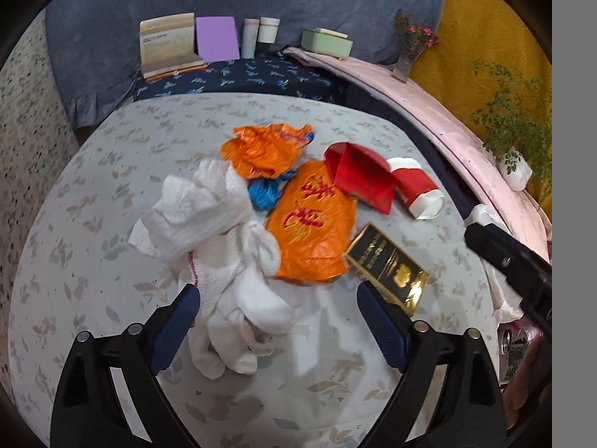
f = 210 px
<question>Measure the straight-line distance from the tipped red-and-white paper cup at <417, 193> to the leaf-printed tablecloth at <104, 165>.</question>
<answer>0.410 metres</answer>
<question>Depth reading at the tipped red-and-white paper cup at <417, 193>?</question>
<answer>0.210 metres</answer>
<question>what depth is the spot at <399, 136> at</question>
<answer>0.377 metres</answer>
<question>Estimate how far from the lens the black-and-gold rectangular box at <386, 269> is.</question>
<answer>0.174 metres</answer>
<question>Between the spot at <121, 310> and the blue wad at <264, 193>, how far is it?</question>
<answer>0.164 metres</answer>
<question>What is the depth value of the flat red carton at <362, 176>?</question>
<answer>0.207 metres</answer>
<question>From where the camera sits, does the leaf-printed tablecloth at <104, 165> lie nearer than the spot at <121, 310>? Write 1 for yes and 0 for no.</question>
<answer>0</answer>
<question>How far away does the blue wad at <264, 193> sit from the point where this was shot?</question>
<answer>0.191 metres</answer>
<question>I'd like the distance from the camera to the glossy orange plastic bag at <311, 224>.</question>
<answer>0.175 metres</answer>
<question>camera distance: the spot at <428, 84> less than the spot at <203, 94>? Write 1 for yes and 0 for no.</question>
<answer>0</answer>
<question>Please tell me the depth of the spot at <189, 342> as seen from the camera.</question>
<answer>0.122 metres</answer>
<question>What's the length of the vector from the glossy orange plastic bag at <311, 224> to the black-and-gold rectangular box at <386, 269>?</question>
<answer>0.084 metres</answer>
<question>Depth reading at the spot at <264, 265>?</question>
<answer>0.132 metres</answer>
